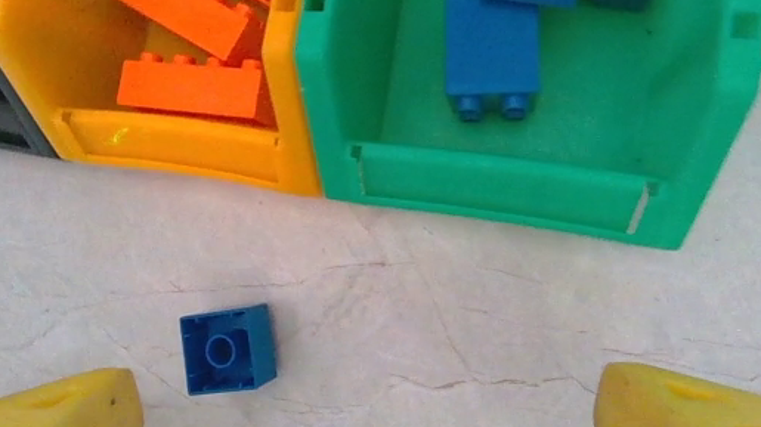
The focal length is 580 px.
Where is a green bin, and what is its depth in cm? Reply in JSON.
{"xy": [526, 191], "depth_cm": 18.6}
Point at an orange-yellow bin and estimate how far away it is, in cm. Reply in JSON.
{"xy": [144, 139], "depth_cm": 22.5}
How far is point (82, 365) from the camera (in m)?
0.277
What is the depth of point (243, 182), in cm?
22.4
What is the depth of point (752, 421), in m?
0.070
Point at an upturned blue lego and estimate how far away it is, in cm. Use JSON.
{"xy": [229, 347], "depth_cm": 24.0}
